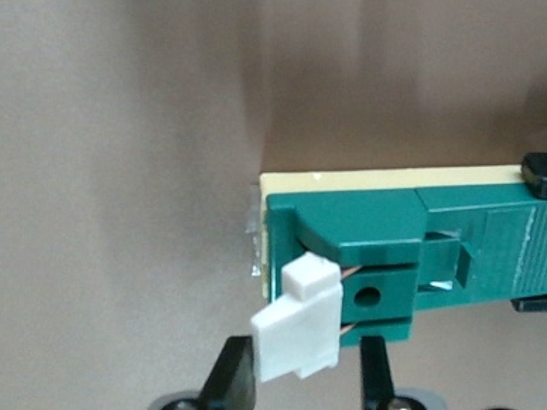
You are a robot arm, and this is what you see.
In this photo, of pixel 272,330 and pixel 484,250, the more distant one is pixel 484,250.
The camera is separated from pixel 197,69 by 17.8 cm.
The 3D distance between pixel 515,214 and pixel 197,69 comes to 11.7 cm.
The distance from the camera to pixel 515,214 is 18.0 cm.
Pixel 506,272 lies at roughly 19.3 cm from the camera.
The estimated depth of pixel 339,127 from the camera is 19.2 cm.
